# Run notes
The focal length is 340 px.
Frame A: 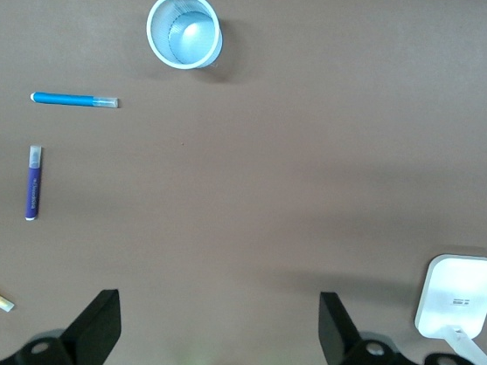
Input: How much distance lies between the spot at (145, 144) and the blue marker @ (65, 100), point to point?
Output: Around 13.8 centimeters.
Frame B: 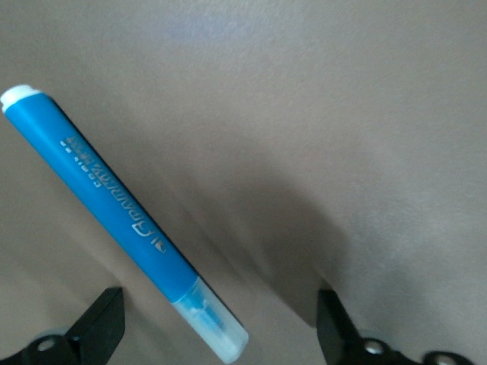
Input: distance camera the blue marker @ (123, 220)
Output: Its depth is about 12.8 centimeters.
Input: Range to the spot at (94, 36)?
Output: Maybe 12.1 centimeters.
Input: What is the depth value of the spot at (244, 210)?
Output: About 13.6 centimeters.
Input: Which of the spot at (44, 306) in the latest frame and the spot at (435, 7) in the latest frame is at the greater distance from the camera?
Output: The spot at (44, 306) in the latest frame, it's more distant.
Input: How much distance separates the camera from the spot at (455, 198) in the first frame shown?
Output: 56.4 centimeters, roughly.
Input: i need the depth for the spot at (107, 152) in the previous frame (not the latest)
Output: It's about 55.5 centimeters away.
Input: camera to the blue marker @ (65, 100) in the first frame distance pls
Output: That's 52.4 centimeters.
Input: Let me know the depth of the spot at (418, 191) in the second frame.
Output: Maybe 13.1 centimeters.
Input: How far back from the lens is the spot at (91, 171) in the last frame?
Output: Maybe 12.5 centimeters.
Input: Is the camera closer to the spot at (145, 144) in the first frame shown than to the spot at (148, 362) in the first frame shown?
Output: yep
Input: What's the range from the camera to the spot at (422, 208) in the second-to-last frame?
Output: It's 57.1 centimeters away.
